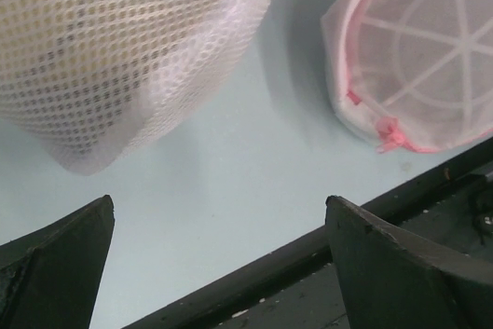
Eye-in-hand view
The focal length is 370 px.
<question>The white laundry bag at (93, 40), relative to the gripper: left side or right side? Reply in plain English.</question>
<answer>For the white laundry bag at (93, 40), it's left.</answer>
